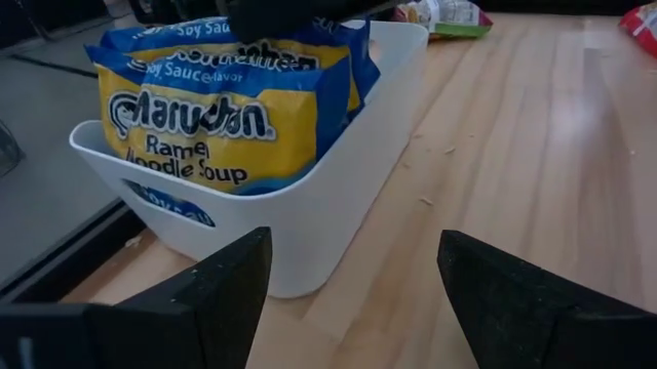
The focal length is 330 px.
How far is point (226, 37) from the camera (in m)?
0.146
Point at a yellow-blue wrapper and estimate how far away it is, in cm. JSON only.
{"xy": [229, 123], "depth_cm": 13.0}
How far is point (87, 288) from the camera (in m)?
0.192
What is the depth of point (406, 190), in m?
0.228
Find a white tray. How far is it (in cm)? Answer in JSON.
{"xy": [313, 211], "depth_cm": 14.0}
